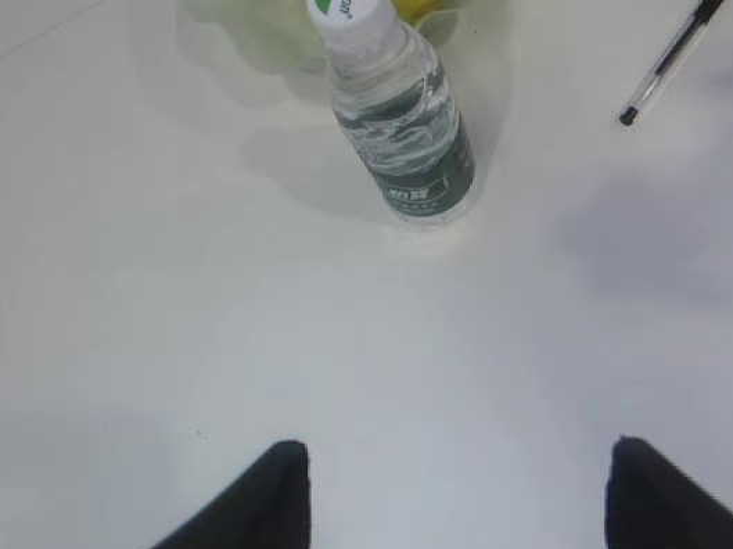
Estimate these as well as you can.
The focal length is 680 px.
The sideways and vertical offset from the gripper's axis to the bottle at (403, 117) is 2 centimetres left and 4 centimetres up.
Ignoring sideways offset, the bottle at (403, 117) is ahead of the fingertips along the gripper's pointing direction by 22 centimetres.
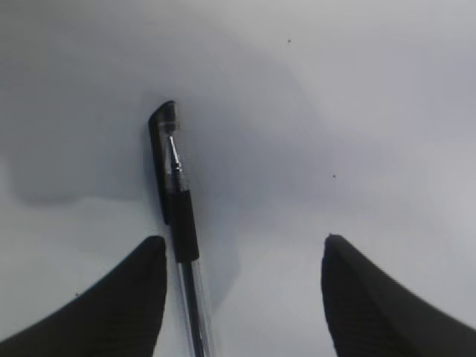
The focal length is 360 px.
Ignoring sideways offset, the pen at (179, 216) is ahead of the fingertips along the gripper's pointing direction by 4 centimetres.
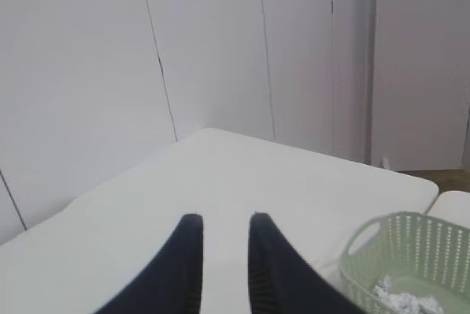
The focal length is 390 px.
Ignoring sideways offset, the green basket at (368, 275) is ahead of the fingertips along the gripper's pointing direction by 28 centimetres.
